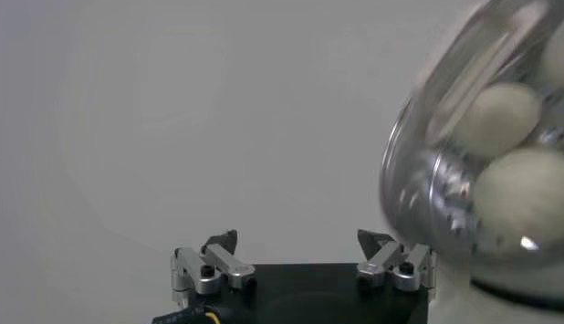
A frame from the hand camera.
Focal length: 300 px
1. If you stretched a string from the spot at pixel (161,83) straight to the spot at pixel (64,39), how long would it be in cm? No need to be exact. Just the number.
18
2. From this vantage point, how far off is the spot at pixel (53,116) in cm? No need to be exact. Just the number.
53
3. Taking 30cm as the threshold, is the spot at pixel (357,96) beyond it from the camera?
Yes
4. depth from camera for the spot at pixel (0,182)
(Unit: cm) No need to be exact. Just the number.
52
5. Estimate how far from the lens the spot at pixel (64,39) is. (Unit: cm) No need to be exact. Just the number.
52
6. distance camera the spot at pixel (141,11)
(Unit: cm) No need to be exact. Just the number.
52
